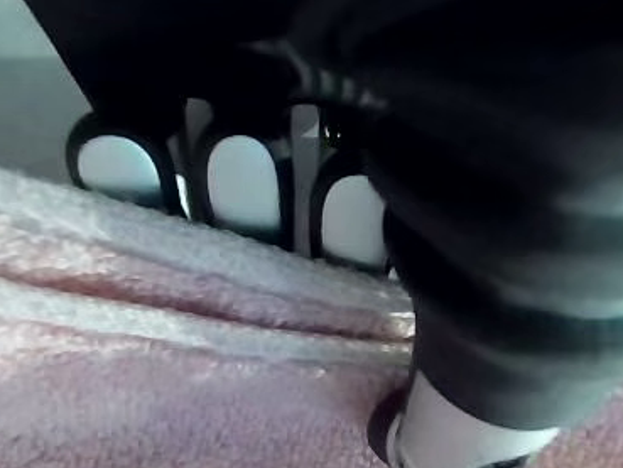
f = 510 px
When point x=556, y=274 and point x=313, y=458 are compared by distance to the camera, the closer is point x=556, y=274.
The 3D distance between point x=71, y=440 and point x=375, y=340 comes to 7.5 centimetres.
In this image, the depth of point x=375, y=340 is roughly 10.7 centimetres.
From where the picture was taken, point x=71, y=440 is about 11.6 centimetres away.
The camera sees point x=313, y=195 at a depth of 11.0 centimetres.
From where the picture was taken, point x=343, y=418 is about 11.1 centimetres away.
